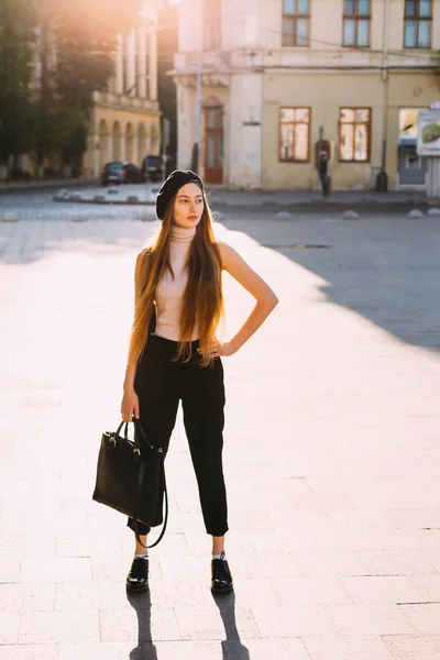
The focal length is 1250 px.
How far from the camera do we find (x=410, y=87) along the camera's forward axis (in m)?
47.3

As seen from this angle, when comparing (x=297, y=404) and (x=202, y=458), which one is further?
(x=297, y=404)

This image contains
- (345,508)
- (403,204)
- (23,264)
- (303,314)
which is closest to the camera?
(345,508)

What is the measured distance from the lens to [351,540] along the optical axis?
17.8 feet

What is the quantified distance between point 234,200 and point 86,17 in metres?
32.6

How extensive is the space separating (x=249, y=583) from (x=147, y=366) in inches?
37.4

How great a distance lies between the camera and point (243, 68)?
153 feet

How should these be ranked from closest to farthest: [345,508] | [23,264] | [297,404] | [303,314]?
[345,508] → [297,404] → [303,314] → [23,264]

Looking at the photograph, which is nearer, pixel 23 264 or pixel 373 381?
pixel 373 381

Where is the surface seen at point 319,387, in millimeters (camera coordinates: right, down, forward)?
(717, 416, 8992)

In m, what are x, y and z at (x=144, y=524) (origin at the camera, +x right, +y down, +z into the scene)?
(-0.29, 0.74, 4.78)

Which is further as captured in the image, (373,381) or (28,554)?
(373,381)

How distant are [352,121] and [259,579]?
143ft

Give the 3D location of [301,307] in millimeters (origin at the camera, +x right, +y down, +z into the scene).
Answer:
(894, -246, 13625)

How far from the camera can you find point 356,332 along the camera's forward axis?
38.6 ft

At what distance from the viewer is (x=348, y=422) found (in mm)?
7848

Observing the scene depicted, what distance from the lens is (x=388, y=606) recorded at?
182 inches

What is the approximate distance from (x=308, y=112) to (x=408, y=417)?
40421mm

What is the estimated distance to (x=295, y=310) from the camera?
13.4m

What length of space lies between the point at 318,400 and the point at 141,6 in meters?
68.5

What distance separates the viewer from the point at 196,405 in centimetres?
476

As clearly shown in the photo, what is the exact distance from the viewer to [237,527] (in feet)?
18.5

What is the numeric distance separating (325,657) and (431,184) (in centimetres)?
3628
